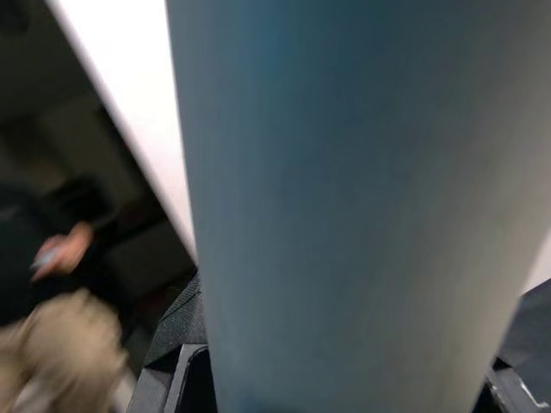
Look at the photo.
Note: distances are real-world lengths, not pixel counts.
Q1. Kindly provide the distance between pixel column 190, row 327 and pixel column 398, row 205. Reply in plain English.
A1. Taking depth into account, pixel column 190, row 327 and pixel column 398, row 205 are 2.0 inches apart.

Q2. What's the distance from my viewpoint to pixel column 398, row 205? Reply in plain English.
A2. In this image, the depth of pixel column 398, row 205 is roughly 1.6 inches.

Q3. What is the distance between the camera and pixel column 312, row 74? Reply in plain English.
A3. The depth of pixel column 312, row 74 is 1.5 inches.

Q4. Is distance camera to pixel column 177, row 377 smaller than 4 inches? Return a boolean.
A4. true

Q5. What is the depth value of pixel column 66, row 342? Reply in plain English.
A5. Pixel column 66, row 342 lies at roughly 33.5 inches from the camera.

Q6. Which is farther from the spot the photo was taken from, pixel column 426, row 65 or pixel column 190, row 327? Reply in plain English.
A6. Between pixel column 426, row 65 and pixel column 190, row 327, the object deeper in the scene is pixel column 190, row 327.

Q7. Distance of pixel column 426, row 65 relative to pixel column 305, row 347? Reply in plain English.
A7. The distance from pixel column 305, row 347 to pixel column 426, row 65 is 1.6 inches.

